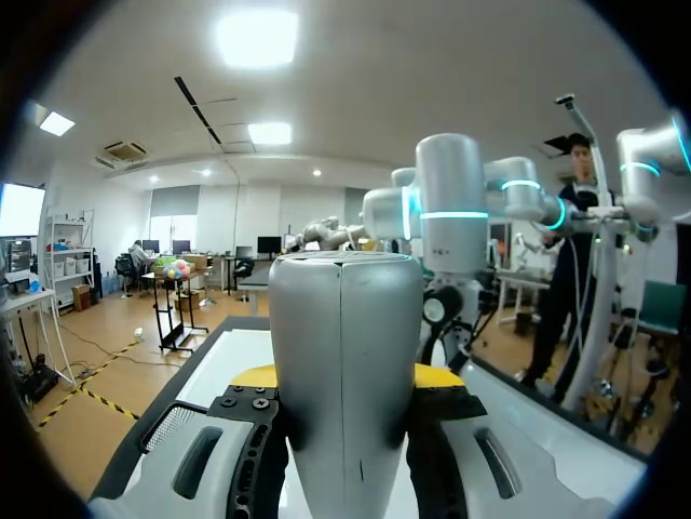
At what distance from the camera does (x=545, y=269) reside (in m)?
2.735

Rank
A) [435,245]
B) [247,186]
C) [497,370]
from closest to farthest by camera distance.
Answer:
[435,245]
[497,370]
[247,186]

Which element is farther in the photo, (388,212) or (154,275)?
(154,275)

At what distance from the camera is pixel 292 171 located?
413.1cm

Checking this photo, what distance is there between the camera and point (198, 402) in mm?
253

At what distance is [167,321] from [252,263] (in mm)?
2188

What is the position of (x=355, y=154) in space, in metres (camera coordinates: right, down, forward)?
(0.083, -1.944, 3.571)

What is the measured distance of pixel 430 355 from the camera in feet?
1.048

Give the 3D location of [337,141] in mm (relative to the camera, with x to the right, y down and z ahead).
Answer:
(-204, -1915, 3079)

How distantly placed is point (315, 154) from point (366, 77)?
2.097 meters

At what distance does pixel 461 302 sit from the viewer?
0.930ft

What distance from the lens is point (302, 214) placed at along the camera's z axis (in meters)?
4.687

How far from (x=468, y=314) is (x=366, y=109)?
8.918 ft

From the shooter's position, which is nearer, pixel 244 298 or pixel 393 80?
pixel 393 80

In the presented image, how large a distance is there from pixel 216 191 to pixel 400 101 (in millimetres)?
4225

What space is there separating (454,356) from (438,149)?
271 millimetres

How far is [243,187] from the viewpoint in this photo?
4.408 metres

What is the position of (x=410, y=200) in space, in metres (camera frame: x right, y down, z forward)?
(0.106, -0.119, 0.383)

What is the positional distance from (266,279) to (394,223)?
4.914 ft

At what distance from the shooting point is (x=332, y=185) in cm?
480.9

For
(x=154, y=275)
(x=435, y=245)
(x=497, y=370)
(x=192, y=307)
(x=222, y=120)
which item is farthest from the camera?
(x=192, y=307)

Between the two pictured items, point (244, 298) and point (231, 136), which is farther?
point (244, 298)

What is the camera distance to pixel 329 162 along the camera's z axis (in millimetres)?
3792
